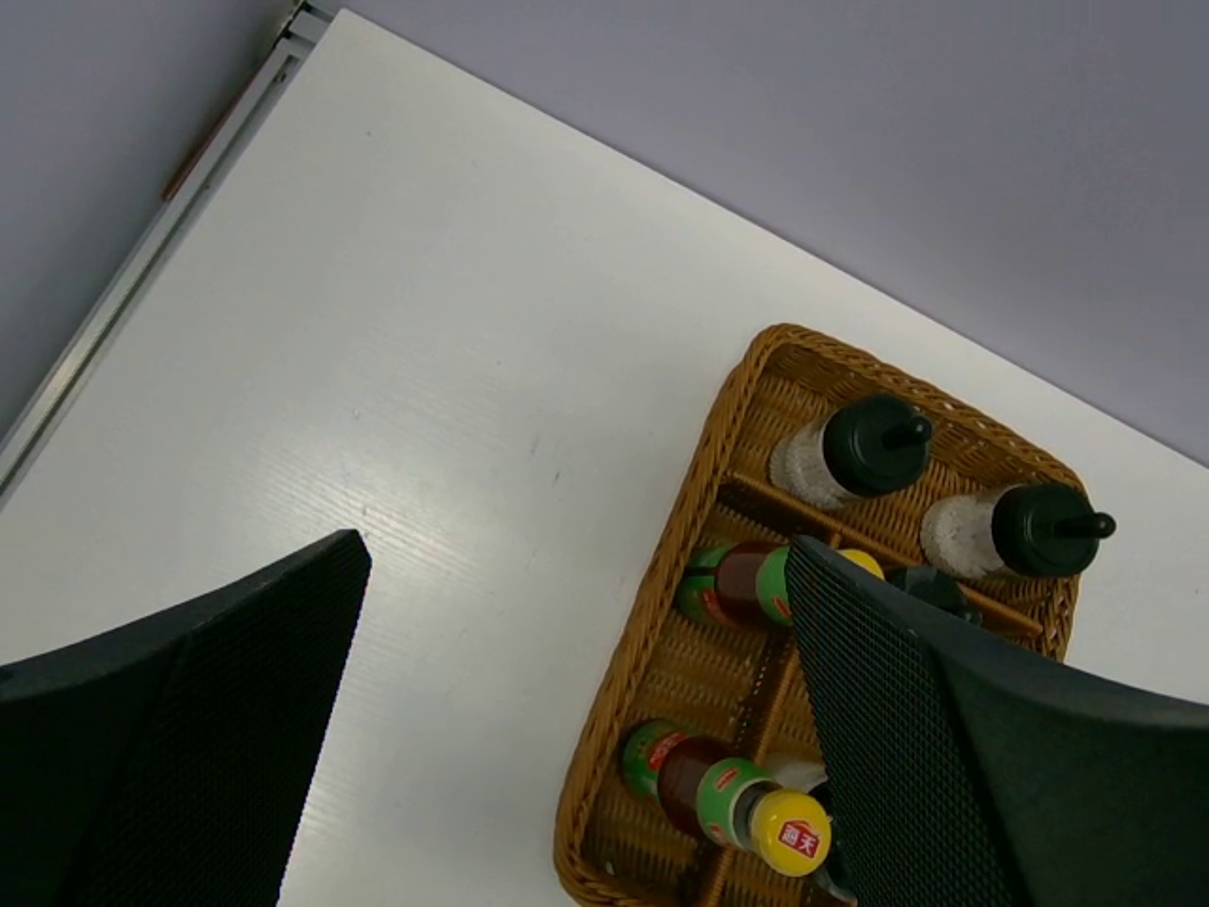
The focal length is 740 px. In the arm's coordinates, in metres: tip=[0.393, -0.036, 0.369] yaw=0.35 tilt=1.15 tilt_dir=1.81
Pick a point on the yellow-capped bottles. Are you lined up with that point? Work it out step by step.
Yellow-capped bottles: pixel (728, 794)
Spot straight below the gripper: (468, 618)
Gap right in the picture ~ 0.116 m
Gap up in the picture ~ -0.085 m
Picture right, in the arm's axes = (cos(yaw), sin(yaw)) = (cos(0.35), sin(0.35)) = (0.939, 0.343)
Picture up, in the arm's axes = (-sin(yaw), cos(yaw)) = (-0.343, 0.939)
Move = gap right * picture right + gap up * picture up = 0.116 * (0.939, 0.343) + (-0.085) * (-0.343, 0.939) = (0.138, -0.040) m
New position = tip + move = (0.393, -0.036) + (0.138, -0.040) = (0.531, -0.076) m
Distance to move = sqrt(0.138**2 + (-0.040)**2) = 0.144 m
Lined up (within 0.02 m)? 0.144 >= 0.02, so no
